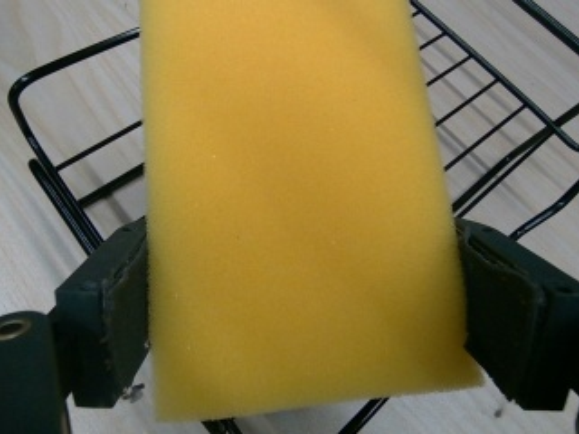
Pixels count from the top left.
- farther from camera: the yellow sponge seen at x=294, y=201 or the point at x=13, y=102?
- the point at x=13, y=102
- Based on this photo, what's the distance between the point at x=13, y=102 and the point at x=433, y=306?
- 142mm
- Which is nearest the camera out of the point at x=482, y=163 and the point at x=402, y=210?
- the point at x=402, y=210
